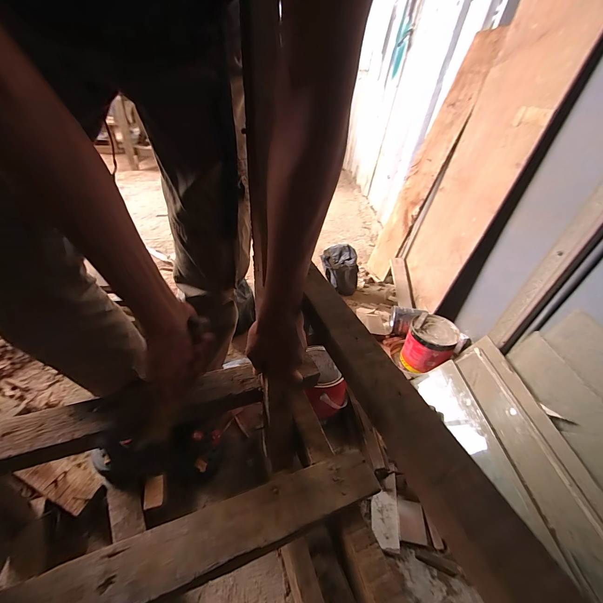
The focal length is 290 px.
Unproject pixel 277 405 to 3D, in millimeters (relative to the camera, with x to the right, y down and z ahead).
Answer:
(-37, 158, 445)

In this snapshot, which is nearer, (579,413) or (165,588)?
(165,588)

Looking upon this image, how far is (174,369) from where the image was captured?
350mm

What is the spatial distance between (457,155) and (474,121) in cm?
11.4

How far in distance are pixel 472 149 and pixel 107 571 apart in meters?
1.345

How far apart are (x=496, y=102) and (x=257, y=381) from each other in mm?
1142

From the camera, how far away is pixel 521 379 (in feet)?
2.460

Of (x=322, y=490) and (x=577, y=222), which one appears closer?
(x=322, y=490)

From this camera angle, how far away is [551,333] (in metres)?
0.730

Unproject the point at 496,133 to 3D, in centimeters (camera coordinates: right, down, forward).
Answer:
(61.8, -53.2, 93.2)

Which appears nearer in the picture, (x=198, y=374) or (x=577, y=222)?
(x=198, y=374)

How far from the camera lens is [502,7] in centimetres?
104.0

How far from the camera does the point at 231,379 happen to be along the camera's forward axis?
1.563 ft

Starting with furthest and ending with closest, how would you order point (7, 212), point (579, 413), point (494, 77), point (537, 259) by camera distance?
point (494, 77)
point (537, 259)
point (579, 413)
point (7, 212)

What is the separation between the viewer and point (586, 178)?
26.18 inches

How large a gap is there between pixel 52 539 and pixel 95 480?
10.3 cm

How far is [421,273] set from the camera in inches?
48.69

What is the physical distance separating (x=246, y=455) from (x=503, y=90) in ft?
4.280

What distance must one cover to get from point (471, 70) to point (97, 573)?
62.36 inches

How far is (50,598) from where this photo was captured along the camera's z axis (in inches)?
10.53

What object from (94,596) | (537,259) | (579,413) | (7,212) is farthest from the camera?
(537,259)

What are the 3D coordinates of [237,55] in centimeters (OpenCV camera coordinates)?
(-8.8, -34.2, 40.8)

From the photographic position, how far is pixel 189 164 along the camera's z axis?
43.1 cm
